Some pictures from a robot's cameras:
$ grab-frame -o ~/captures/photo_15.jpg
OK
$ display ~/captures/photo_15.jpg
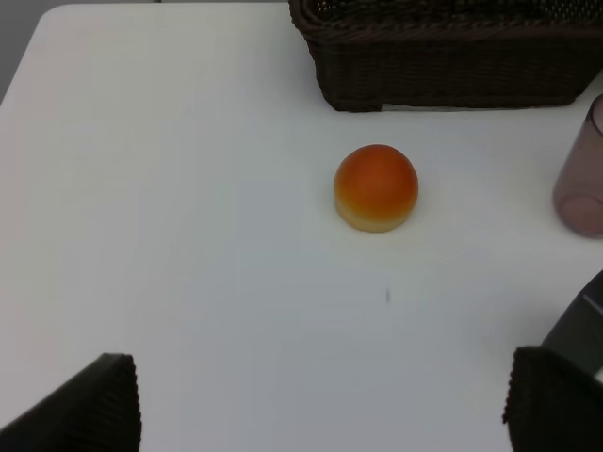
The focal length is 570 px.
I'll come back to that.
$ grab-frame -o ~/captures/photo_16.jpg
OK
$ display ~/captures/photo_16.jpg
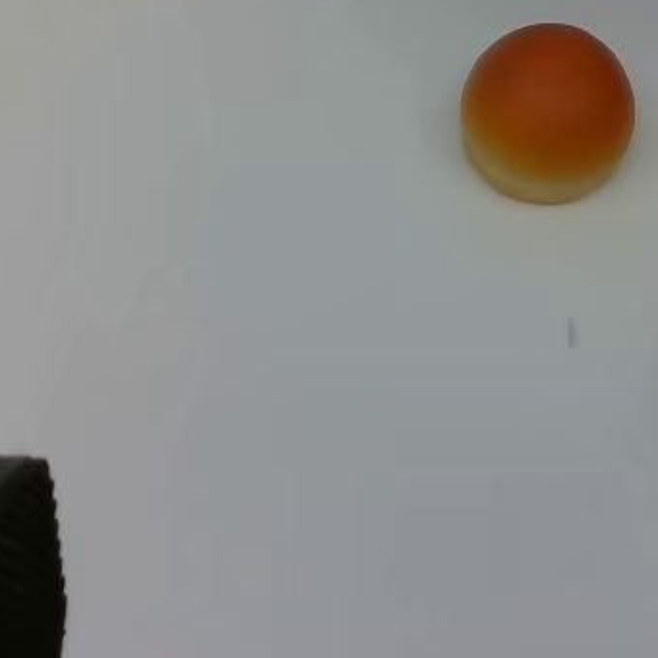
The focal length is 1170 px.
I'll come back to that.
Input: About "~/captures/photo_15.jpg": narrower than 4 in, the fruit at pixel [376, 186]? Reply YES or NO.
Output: YES
